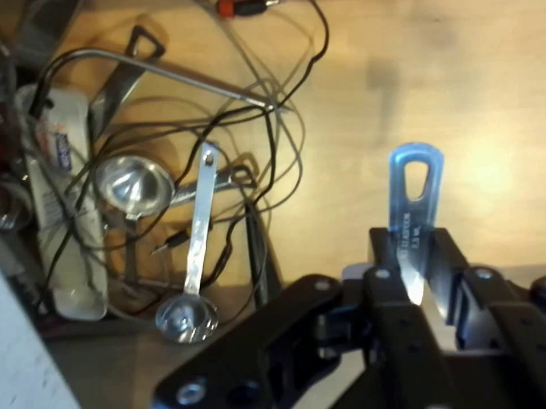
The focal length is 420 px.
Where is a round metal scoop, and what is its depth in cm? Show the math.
Location: (134, 181)
Edges: (116, 208), (151, 161)
Span in pixels = √((151 − 116)² + (208 − 161)²) = 59 px
Real span ≈ 3.5 cm
Distance from the camera = focal length × real span / span in pixels = 420 × 3.5 / 59 = 24.9 cm
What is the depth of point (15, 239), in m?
0.25
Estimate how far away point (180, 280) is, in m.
0.29
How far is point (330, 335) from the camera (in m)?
0.12
